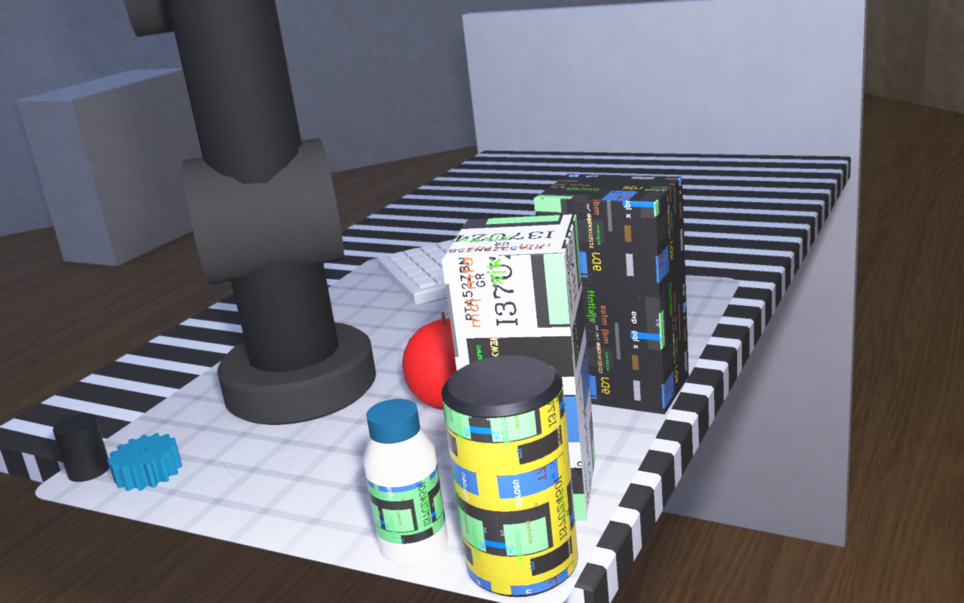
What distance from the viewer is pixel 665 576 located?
147.5 cm

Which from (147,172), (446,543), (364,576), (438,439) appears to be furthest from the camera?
(147,172)

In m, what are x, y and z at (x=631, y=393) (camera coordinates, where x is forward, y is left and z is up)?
(0.713, -0.110, -0.068)

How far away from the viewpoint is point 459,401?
19.86 inches

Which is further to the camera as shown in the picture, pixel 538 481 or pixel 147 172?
pixel 147 172

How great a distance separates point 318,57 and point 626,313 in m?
3.42

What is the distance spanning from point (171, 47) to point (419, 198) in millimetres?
2751

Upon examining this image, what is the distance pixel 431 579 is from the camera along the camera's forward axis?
1.852 ft

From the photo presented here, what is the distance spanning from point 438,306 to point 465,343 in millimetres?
384

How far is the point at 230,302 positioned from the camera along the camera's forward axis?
1022mm

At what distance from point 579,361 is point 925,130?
3505 millimetres

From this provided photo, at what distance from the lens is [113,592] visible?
1.59 metres

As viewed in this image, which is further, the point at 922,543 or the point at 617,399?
the point at 922,543

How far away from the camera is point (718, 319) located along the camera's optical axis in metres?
0.85

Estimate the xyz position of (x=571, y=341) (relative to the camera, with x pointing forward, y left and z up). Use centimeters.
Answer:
(55.5, -5.2, -2.3)

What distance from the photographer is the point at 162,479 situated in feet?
2.29

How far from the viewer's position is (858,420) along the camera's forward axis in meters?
1.82
